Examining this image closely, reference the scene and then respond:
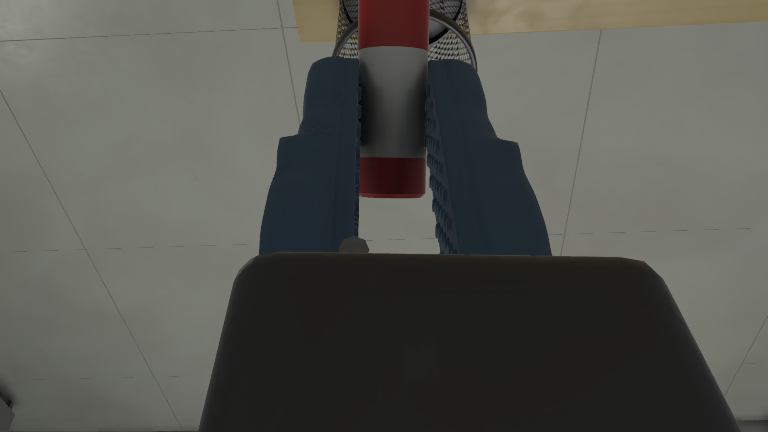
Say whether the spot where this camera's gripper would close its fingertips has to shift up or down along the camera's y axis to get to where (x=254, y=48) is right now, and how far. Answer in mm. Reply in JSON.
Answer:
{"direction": "up", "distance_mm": 295}

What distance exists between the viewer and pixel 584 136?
1.519 metres

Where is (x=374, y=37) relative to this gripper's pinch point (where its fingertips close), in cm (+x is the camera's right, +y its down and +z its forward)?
(-0.4, -1.0, -1.0)

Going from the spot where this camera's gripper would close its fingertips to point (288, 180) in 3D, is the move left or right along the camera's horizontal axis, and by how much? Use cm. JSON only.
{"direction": "left", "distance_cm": 1.8}

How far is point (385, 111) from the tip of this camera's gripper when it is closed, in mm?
12

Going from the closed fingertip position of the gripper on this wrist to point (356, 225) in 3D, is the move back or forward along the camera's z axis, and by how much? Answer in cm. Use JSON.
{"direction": "back", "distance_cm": 5.1}

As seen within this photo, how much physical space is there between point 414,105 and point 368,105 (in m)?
0.010

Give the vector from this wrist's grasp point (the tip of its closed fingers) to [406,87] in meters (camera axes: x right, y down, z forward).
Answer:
(0.003, 0.001, -0.010)

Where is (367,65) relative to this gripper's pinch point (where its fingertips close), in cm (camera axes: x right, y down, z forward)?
(-0.6, -0.4, -0.9)

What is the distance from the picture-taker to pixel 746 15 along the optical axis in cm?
47.4

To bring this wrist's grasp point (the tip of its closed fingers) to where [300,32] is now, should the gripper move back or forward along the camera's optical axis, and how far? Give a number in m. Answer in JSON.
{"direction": "forward", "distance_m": 0.320}

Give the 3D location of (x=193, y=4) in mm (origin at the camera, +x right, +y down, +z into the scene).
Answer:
(-351, -390, 1308)

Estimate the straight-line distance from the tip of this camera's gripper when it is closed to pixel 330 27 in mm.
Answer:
335

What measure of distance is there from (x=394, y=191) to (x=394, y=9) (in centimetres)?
4.0

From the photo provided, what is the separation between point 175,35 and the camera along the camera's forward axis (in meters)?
1.354

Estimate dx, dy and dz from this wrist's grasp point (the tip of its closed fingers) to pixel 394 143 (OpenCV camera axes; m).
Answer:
(0.000, 0.013, -0.010)

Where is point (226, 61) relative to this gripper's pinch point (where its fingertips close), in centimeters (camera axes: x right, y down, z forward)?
(-31.1, -27.4, 122.9)

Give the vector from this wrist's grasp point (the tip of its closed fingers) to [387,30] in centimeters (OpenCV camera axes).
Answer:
(-0.1, -1.1, -1.1)

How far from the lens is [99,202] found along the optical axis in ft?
5.503
